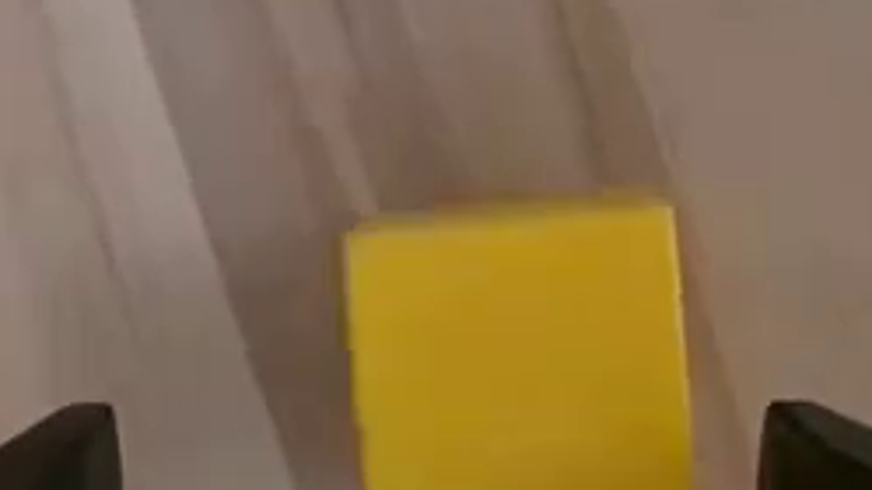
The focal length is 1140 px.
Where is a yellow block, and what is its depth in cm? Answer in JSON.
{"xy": [513, 302], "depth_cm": 10.2}
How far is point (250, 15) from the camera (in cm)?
13.4
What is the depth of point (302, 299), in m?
0.14
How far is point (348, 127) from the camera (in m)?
0.13
